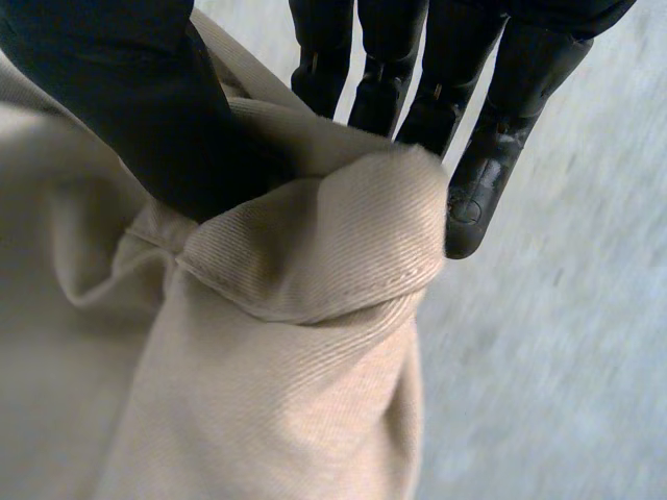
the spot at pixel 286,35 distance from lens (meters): 0.48
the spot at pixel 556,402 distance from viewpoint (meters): 0.49
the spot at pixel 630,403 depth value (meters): 0.48
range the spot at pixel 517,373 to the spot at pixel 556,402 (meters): 0.06
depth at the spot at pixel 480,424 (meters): 0.50
